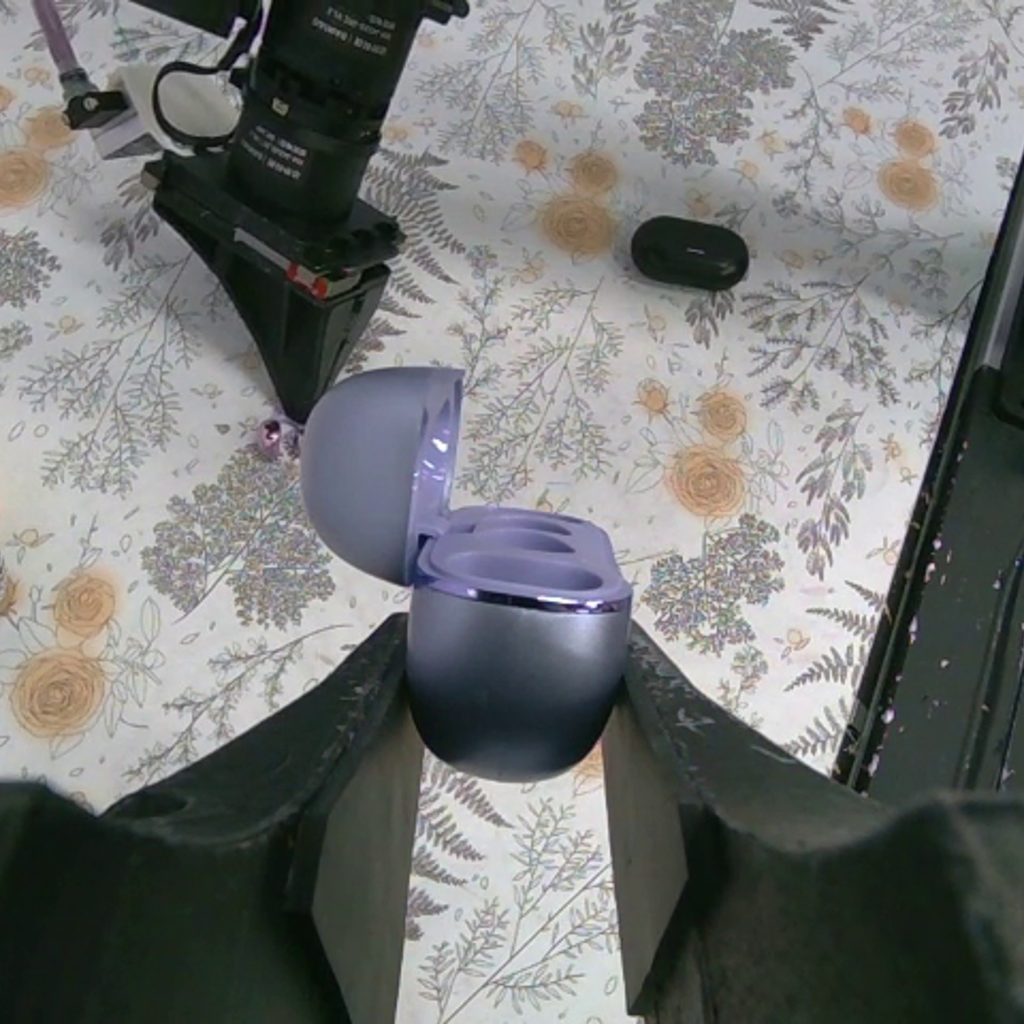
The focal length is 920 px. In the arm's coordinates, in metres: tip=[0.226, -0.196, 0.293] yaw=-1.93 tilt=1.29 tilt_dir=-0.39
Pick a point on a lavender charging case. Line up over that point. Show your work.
Lavender charging case: pixel (523, 592)
Where the gripper would land: (511, 637)
Gap right in the image ~ -0.003 m
Gap up in the image ~ -0.009 m (as if seen from straight overhead; perspective puts the point's pixel above the landing spot)
Image right, in the arm's axes = (cos(yaw), sin(yaw)) = (cos(-1.93), sin(-1.93)) = (-0.352, -0.936)
Image up, in the arm's axes = (-sin(yaw), cos(yaw)) = (0.936, -0.352)
Move = gap right * image right + gap up * image up = -0.003 * (-0.352, -0.936) + (-0.009) * (0.936, -0.352) = (-0.007, 0.006) m
New position = tip + move = (0.226, -0.196) + (-0.007, 0.006) = (0.219, -0.190) m
Length of the move = sqrt((-0.007)**2 + 0.006**2) = 0.009 m
Lined up to begin with (within 0.02 m)? 0.009 < 0.02, so yes
